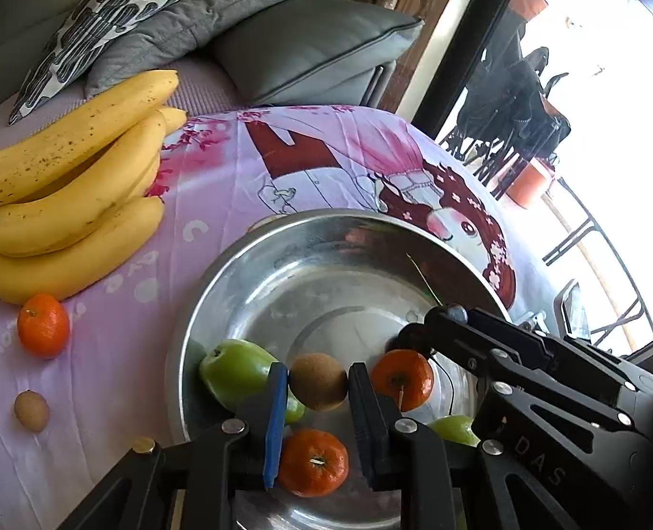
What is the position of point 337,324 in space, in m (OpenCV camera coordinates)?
(0.008, 0.039, 0.192)

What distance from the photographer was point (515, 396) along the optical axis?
70 mm

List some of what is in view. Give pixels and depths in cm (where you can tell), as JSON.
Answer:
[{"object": "steel bowl", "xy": [230, 274], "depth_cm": 16.0}, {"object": "cartoon-print cloth", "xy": [230, 169], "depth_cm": 25.3}, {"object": "tangerine", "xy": [43, 324]}]

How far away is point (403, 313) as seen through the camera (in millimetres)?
210

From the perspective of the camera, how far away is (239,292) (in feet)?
0.54

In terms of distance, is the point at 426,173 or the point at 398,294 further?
the point at 426,173

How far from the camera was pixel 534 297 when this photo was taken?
0.27 metres

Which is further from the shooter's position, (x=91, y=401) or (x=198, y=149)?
(x=198, y=149)

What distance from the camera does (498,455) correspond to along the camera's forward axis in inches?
2.24

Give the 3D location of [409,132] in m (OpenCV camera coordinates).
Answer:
(0.126, -0.204, 0.401)

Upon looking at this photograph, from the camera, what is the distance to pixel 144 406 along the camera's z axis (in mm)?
125

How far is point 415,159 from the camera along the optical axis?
0.34 m

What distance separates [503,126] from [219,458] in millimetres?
1163

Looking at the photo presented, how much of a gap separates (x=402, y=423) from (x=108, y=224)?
208 millimetres

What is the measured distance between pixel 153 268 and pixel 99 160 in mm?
87

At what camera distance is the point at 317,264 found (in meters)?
0.21

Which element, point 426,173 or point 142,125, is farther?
point 426,173

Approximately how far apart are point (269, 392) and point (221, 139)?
27.5 centimetres
